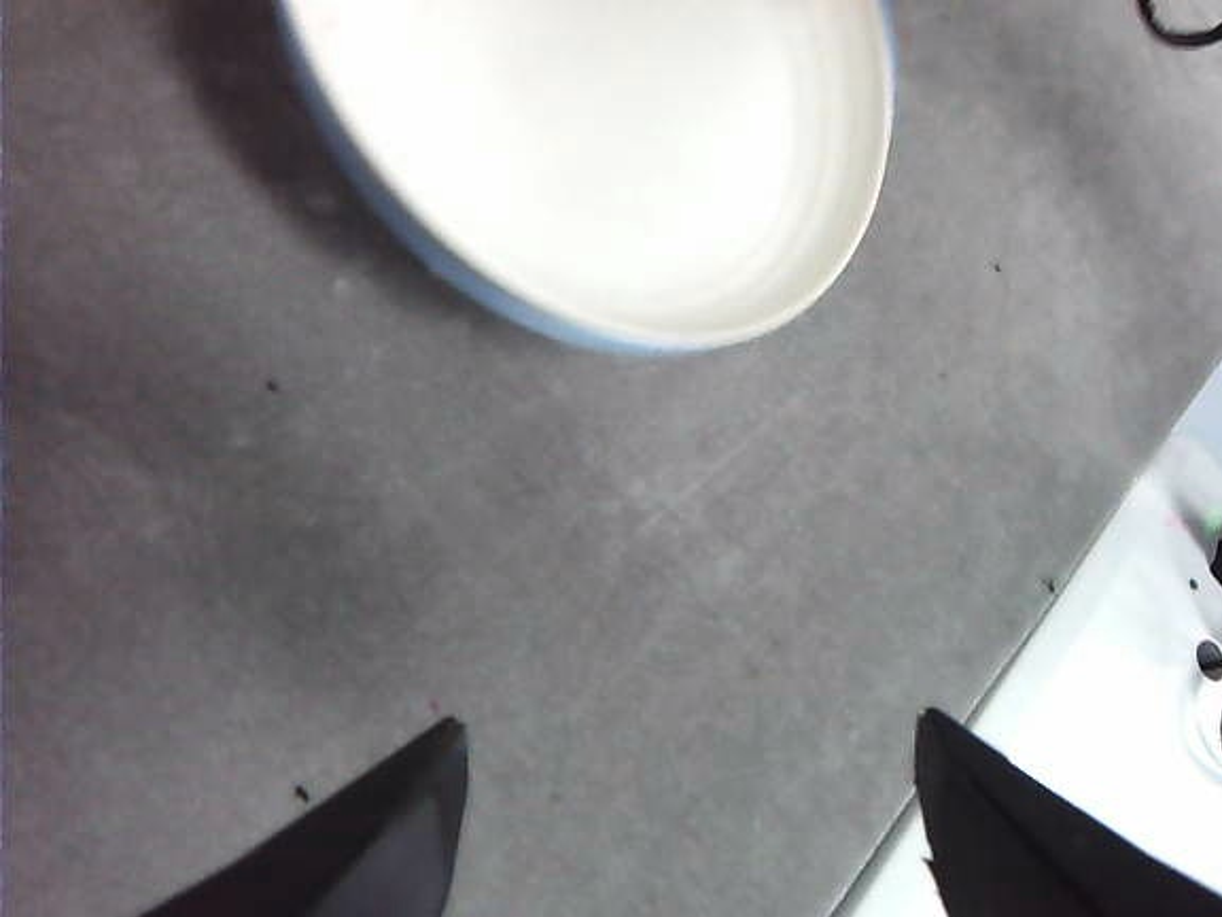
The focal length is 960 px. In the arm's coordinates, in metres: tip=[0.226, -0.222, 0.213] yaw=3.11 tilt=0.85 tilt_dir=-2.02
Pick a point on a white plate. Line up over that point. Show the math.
White plate: at (618, 149)
Going straight down, the gripper lands at: (427, 847)
Error right in the picture: about 0.037 m
Error up in the picture: about 0.240 m
Picture right, in the arm's axes = (cos(yaw), sin(yaw)) = (cos(3.11), sin(3.11)) = (-1.000, 0.032)
Picture up, in the arm's axes = (-sin(yaw), cos(yaw)) = (-0.032, -1.000)
Move = error right * picture right + error up * picture up = 0.037 * (-1.000, 0.032) + 0.240 * (-0.032, -1.000) = (-0.045, -0.239) m
New position = tip + move = (0.226, -0.222) + (-0.045, -0.239) = (0.181, -0.461) m
Distance to move = sqrt((-0.045)^2 + (-0.239)^2) = 0.243 m
Lined up to begin with (within 0.02 m)? 0.243 >= 0.02, so no
